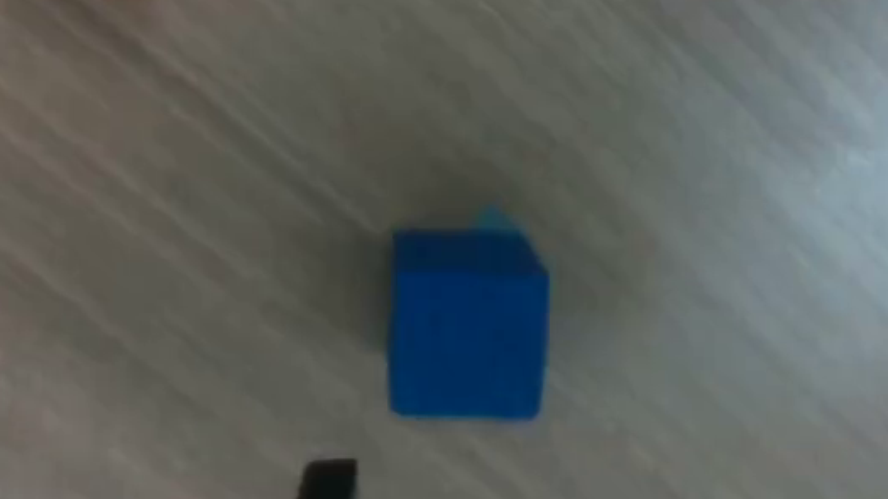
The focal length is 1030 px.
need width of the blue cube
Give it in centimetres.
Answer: 2.6 centimeters.
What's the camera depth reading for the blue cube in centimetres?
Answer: 16.9 centimeters.
